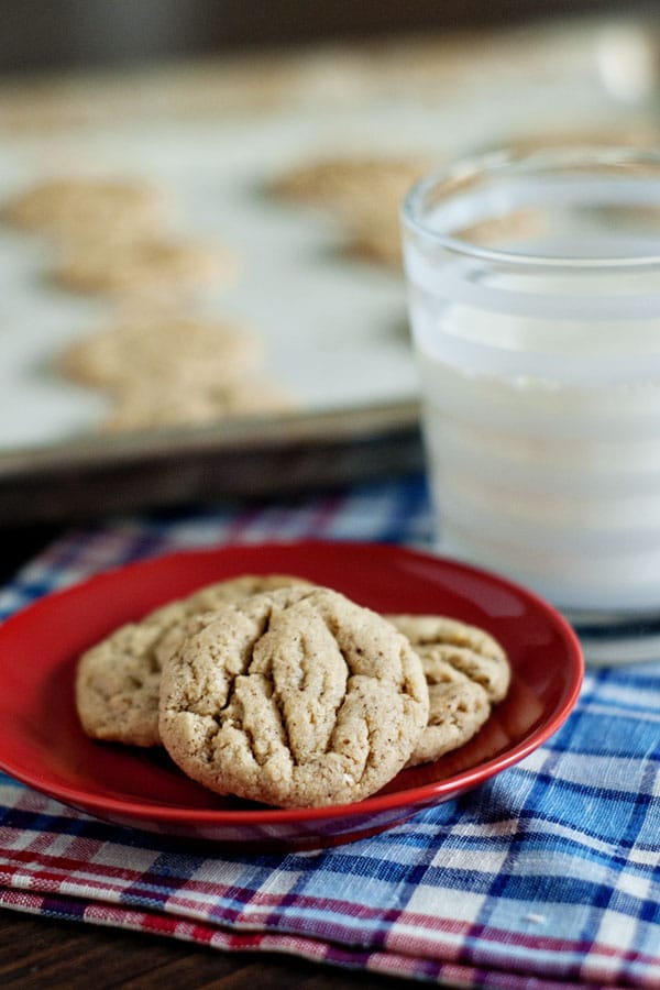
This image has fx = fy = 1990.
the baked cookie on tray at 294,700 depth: 48.0 cm
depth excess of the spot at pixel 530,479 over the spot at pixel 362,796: 10.2 cm
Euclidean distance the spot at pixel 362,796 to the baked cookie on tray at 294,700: 2.9 cm
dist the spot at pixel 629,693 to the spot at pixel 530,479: 6.7 cm
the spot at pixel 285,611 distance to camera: 50.3 cm
